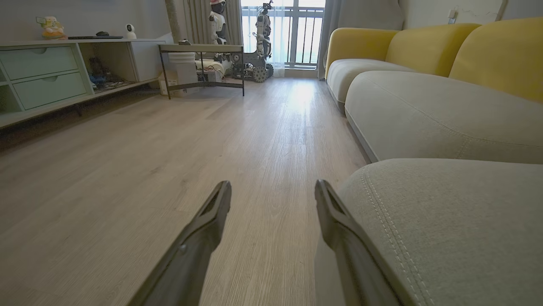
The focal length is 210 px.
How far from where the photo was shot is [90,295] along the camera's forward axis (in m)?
0.461

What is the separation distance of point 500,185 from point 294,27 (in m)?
3.845

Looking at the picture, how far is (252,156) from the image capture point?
3.470 ft

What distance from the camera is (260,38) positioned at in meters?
2.983

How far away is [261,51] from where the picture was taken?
3.033 m

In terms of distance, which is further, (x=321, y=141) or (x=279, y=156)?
(x=321, y=141)

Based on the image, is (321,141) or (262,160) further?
(321,141)

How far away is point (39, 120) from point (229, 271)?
6.572ft

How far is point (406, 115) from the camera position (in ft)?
2.145

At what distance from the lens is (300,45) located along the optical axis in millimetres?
3559

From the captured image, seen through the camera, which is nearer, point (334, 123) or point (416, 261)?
point (416, 261)

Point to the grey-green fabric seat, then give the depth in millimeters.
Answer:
[445, 221], 199 millimeters

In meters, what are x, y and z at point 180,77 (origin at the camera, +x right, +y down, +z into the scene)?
(-0.892, -0.739, 2.081)

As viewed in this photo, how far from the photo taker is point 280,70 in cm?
352.9

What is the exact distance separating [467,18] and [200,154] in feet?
7.302

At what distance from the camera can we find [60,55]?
47.91 inches

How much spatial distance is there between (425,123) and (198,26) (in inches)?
134.26

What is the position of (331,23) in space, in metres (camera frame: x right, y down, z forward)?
(0.924, -1.934, 3.117)
